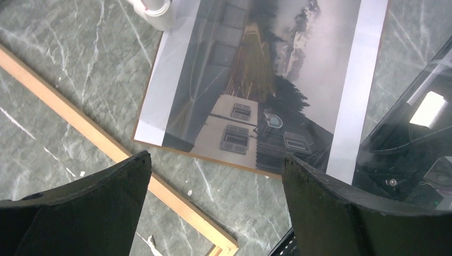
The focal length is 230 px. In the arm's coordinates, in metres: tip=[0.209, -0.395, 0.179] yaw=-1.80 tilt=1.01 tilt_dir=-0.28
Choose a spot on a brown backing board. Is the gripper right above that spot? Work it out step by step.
Brown backing board: pixel (207, 157)
Spot straight below the gripper: (211, 156)
Gap right in the image ≈ -0.005 m
Gap up in the image ≈ -0.001 m
Image right, in the arm's axes = (cos(yaw), sin(yaw)) = (cos(-1.80), sin(-1.80)) = (-0.227, -0.974)
Image up, in the arm's axes = (-sin(yaw), cos(yaw)) = (0.974, -0.227)
Move = gap right × image right + gap up × image up = -0.005 × (-0.227, -0.974) + (-0.001) × (0.974, -0.227) = (0.000, 0.005) m
New position = tip + move = (0.209, -0.395) + (0.000, 0.005) = (0.209, -0.390) m
Distance to move = √(0.000² + 0.005²) = 0.005 m
Lined up (within 0.02 m)? 0.005 < 0.02, so yes
